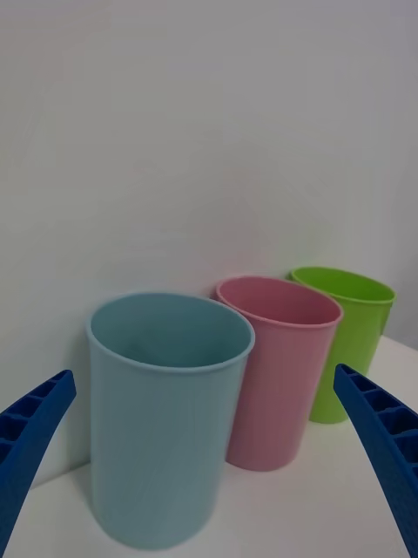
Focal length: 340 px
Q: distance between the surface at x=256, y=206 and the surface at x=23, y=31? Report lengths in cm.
Looks like 31.9 centimeters.

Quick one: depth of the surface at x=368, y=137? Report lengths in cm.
60.8 centimeters, roughly.

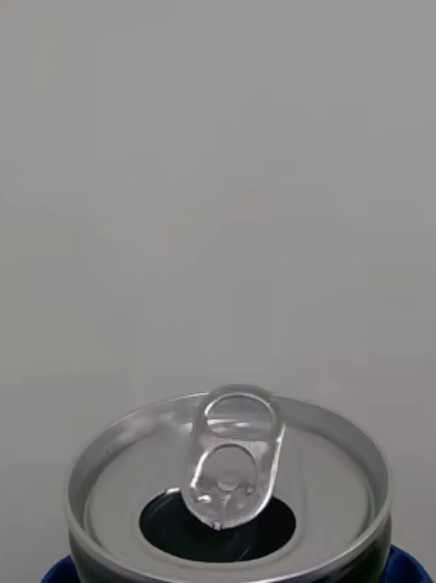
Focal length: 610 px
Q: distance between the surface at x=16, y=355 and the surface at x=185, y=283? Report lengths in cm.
Looks like 4.8 centimeters.

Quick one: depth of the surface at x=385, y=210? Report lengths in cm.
17.0 centimeters, roughly.

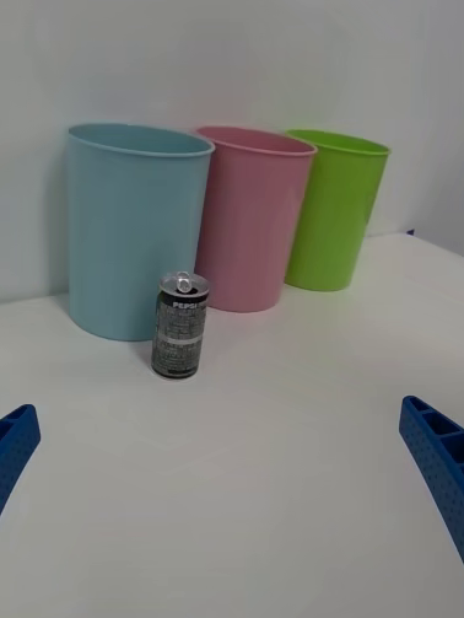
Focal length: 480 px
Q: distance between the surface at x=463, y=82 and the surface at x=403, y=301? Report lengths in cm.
Looks like 53.4 centimeters.

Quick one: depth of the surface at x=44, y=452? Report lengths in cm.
40.1 centimeters, roughly.

